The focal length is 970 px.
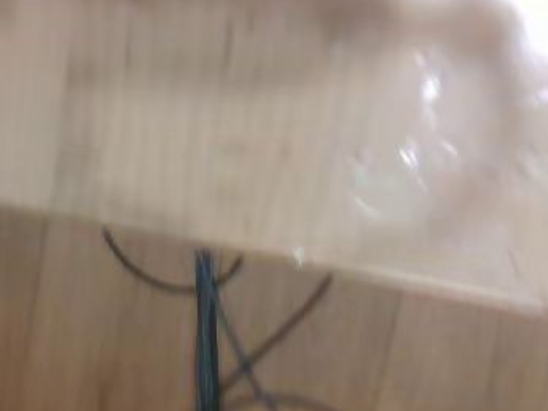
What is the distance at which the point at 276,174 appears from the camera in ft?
0.871

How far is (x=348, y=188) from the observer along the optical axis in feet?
0.873

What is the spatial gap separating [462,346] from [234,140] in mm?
819

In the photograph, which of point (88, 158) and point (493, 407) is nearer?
point (88, 158)

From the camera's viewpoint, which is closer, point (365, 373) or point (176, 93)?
point (176, 93)

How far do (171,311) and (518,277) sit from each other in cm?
80.3

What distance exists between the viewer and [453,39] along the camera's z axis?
258 mm

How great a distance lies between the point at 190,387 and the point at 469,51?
33.47 inches

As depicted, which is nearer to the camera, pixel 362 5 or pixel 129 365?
pixel 362 5

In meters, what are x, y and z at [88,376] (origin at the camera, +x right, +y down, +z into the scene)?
(-0.206, 0.190, 1.066)

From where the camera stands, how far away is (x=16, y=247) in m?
1.043

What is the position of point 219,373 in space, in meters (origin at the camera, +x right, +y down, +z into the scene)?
(-0.060, 0.184, 1.057)

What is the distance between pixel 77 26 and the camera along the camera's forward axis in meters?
0.260

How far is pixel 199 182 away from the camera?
266mm

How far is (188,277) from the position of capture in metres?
1.040

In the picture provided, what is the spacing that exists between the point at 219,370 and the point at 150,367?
7.6 cm

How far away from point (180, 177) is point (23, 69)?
5.2cm

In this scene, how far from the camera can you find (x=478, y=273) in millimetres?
270

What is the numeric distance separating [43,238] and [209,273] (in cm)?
18.4

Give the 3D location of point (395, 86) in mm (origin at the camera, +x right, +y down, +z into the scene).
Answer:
(32, -32, 261)

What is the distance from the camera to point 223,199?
26.7 cm
